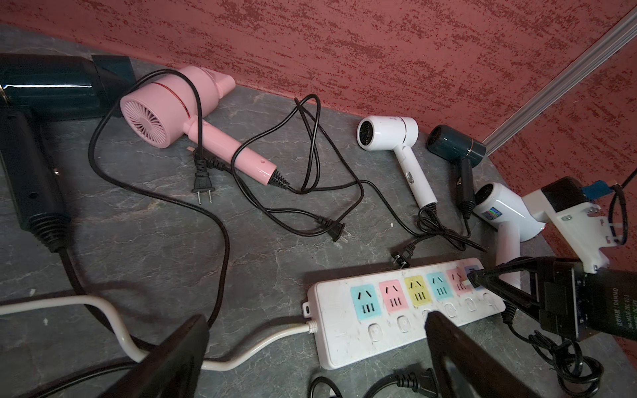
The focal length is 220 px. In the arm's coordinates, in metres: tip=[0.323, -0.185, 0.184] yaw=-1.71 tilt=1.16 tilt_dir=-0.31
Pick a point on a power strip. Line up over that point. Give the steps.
Power strip: at (368, 311)
Going straight down, the gripper lands at: (255, 358)
Offset right in the picture ~ 0.117 m
Offset up in the picture ~ 0.043 m
Picture right, in the arm's axes = (cos(yaw), sin(yaw)) = (cos(-1.71), sin(-1.71)) = (-0.139, -0.990)
Picture up, in the arm's axes = (-sin(yaw), cos(yaw)) = (0.990, -0.139)
Move = offset right * picture right + offset up * picture up = 0.117 * (-0.139, -0.990) + 0.043 * (0.990, -0.139) = (0.026, -0.122) m
Goal = tip + move = (0.323, -0.185) + (0.026, -0.122) = (0.349, -0.307) m
Length of the move = sqrt(0.026**2 + (-0.122)**2) = 0.125 m
Lined up before the move (within 0.02 m)? 0.125 >= 0.02, so no
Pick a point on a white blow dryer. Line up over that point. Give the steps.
White blow dryer: at (386, 133)
Going straight down, the gripper lands at: (255, 358)
Offset right in the picture ~ 0.189 m
Offset up in the picture ~ 0.345 m
Picture right, in the arm's axes = (cos(yaw), sin(yaw)) = (cos(-1.71), sin(-1.71)) = (-0.139, -0.990)
Picture up, in the arm's axes = (-sin(yaw), cos(yaw)) = (0.990, -0.139)
Move = offset right * picture right + offset up * picture up = 0.189 * (-0.139, -0.990) + 0.345 * (0.990, -0.139) = (0.315, -0.235) m
Goal = tip + move = (0.323, -0.185) + (0.315, -0.235) = (0.638, -0.420) m
Length of the move = sqrt(0.315**2 + (-0.235)**2) = 0.393 m
Lined up before the move (within 0.02 m)? 0.393 >= 0.02, so no
